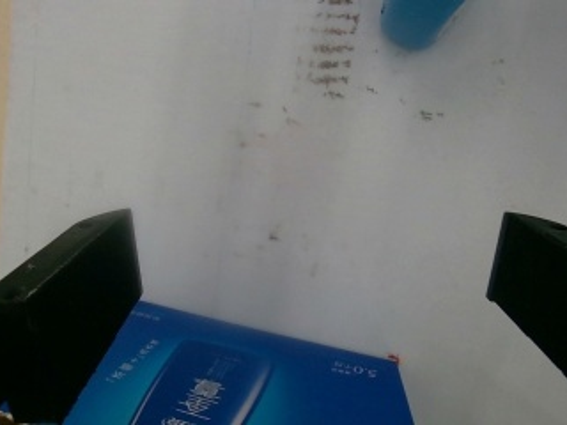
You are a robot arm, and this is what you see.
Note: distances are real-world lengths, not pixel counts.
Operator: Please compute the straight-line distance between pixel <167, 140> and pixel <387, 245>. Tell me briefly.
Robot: Estimated: 189 mm.
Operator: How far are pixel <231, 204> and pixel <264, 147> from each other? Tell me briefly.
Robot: About 52 mm.
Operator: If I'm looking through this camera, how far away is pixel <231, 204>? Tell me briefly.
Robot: Depth: 303 mm.
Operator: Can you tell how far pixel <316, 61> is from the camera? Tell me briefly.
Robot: That's 282 mm.
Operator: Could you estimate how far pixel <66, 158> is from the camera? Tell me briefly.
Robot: Close to 318 mm.
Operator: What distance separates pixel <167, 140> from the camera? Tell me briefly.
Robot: About 304 mm.
